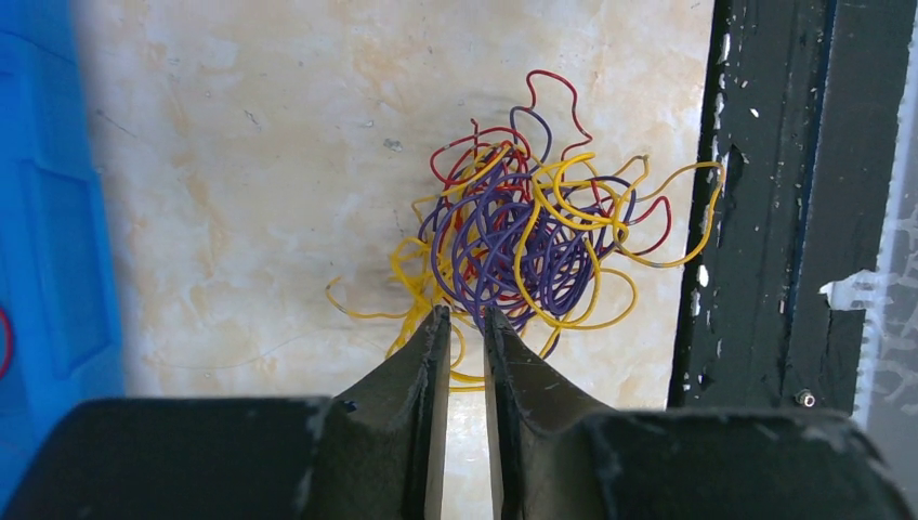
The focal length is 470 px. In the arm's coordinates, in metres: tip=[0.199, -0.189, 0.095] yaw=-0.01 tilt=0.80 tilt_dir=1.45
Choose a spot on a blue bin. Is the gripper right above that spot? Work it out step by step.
Blue bin: at (58, 302)
Where the gripper would land: (457, 303)
Gap right in the picture ≈ -0.139 m
Gap up in the picture ≈ 0.004 m
Picture right, in the arm's axes = (cos(yaw), sin(yaw)) = (cos(-0.01), sin(-0.01)) = (1.000, -0.010)
Picture up, in the arm's axes = (-sin(yaw), cos(yaw)) = (0.010, 1.000)
Move = gap right × picture right + gap up × picture up = -0.139 × (1.000, -0.010) + 0.004 × (0.010, 1.000) = (-0.139, 0.005) m
Target = tip + move = (0.199, -0.189) + (-0.139, 0.005) = (0.060, -0.184) m
Length of the move = √((-0.139)² + 0.005²) = 0.139 m
Lined up (within 0.02 m)? 0.139 ≥ 0.02, so no
